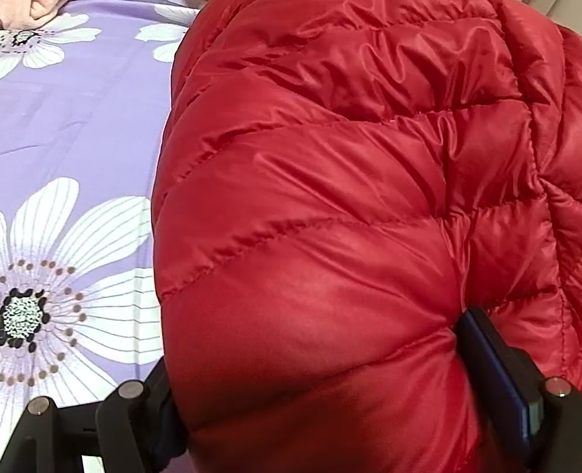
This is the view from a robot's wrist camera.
point (262,311) depth from viewpoint: 7.8 centimeters
Euclidean distance point (579,180) to point (497,244): 4.2 centimeters
true distance point (559,29) to point (366,240): 13.6 centimeters
closer: point (575,398) or point (178,422): Point (575,398)
estimated 3D distance, point (178,422) to point (262,311): 4.2 centimeters
distance camera to point (579,180): 9.3 centimeters
